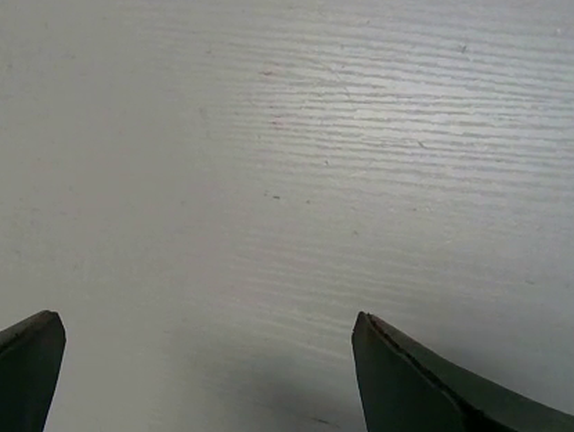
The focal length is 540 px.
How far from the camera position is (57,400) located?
26.5 cm

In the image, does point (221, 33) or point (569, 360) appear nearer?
point (569, 360)

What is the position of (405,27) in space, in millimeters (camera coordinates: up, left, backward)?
(72, -45, -220)

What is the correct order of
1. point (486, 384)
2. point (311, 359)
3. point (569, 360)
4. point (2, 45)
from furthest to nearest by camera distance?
point (2, 45) > point (311, 359) > point (569, 360) > point (486, 384)

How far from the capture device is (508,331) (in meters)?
0.207

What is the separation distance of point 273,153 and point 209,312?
7.6cm

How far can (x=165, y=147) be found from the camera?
249 mm

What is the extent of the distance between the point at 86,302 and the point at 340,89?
0.157m

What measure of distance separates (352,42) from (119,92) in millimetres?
109

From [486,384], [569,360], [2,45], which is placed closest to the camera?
[486,384]

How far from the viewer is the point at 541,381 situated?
0.203m

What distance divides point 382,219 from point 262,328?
69 millimetres

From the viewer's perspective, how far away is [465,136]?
0.213m

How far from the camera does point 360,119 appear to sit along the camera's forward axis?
22.4cm

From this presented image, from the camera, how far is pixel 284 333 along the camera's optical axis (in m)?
0.231

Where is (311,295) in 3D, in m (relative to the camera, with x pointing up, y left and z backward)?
(-0.034, -0.010, -0.228)

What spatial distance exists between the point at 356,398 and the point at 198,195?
0.111 meters

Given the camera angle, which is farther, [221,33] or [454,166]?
[221,33]

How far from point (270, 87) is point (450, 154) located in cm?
7.8

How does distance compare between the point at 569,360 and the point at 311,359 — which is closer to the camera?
the point at 569,360

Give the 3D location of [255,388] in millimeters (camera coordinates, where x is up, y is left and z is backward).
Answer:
(-76, 14, -235)

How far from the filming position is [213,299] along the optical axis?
24.1cm

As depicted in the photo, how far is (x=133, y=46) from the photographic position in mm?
254
